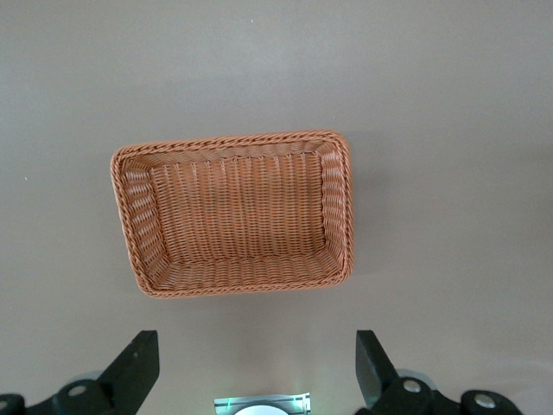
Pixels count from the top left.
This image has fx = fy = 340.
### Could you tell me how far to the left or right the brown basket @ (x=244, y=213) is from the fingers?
From here, 0.047 meters to the left.

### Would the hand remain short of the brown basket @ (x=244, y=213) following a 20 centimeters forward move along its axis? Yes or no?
Yes

